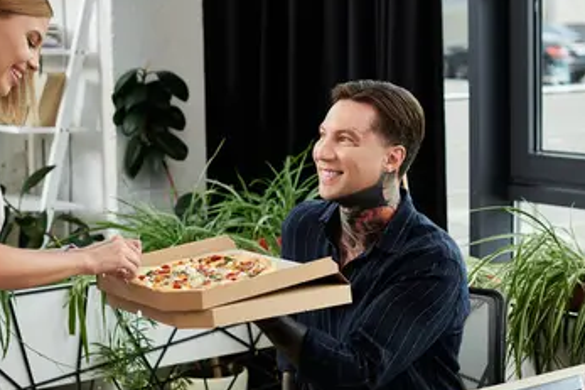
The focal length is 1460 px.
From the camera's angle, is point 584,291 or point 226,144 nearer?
point 584,291

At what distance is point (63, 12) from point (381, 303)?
3142 mm

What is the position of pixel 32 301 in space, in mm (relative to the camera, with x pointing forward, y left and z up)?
(4030, 719, -294)

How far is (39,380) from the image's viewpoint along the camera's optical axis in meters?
4.06

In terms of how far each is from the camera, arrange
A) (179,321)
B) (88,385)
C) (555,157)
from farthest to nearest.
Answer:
(88,385) > (555,157) > (179,321)

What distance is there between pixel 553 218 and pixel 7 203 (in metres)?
2.07

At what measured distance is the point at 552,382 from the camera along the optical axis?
271cm

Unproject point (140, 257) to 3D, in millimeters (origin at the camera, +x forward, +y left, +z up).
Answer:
(2798, 291, -120)

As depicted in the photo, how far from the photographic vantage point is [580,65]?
14.7 feet

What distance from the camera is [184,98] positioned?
17.9 feet

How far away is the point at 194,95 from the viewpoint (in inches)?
222

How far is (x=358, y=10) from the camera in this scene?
4722mm

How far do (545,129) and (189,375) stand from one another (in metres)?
1.37

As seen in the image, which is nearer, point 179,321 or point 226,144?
point 179,321

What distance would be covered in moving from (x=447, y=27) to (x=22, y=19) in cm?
249

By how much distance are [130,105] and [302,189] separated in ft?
3.31

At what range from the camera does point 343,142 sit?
3.01 meters

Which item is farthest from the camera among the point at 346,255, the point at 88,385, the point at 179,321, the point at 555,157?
the point at 88,385

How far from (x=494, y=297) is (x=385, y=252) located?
31 centimetres

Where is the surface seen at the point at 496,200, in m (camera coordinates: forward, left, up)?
(4.68, -0.65, -0.02)

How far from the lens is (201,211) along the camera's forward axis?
4765mm

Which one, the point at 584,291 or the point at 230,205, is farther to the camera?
the point at 230,205

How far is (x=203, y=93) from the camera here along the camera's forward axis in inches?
222
